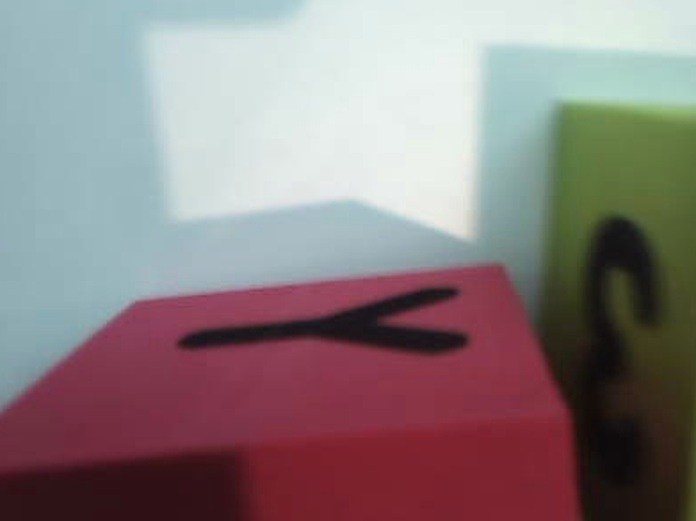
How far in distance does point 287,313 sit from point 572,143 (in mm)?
44

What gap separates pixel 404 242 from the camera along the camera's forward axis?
117 mm

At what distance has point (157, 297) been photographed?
116 mm

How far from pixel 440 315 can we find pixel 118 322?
1.63 inches

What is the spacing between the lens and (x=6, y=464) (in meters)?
0.065

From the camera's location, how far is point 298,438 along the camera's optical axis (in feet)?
0.211

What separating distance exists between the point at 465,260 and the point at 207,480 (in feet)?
0.204

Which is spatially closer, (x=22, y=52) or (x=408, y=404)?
(x=408, y=404)

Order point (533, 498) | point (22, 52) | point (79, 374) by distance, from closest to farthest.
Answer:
point (533, 498) < point (79, 374) < point (22, 52)

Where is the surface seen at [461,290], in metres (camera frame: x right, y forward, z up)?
(0.015, 0.103, -0.004)

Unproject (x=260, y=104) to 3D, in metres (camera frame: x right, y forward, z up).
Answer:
(-0.012, 0.111, 0.021)

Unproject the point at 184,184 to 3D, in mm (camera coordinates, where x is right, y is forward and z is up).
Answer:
(-22, 113, 11)

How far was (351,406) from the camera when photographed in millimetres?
70

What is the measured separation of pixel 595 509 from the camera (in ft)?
0.313

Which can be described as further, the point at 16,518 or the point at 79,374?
the point at 79,374

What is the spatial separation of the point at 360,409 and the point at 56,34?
0.069 m

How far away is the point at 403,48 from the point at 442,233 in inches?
1.05

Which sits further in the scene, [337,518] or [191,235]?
[191,235]

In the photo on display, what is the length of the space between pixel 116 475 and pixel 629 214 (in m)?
0.057

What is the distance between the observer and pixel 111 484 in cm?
6.5

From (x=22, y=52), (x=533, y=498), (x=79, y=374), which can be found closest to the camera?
(x=533, y=498)

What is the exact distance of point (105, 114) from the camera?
0.363 ft

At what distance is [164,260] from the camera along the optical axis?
0.115 m
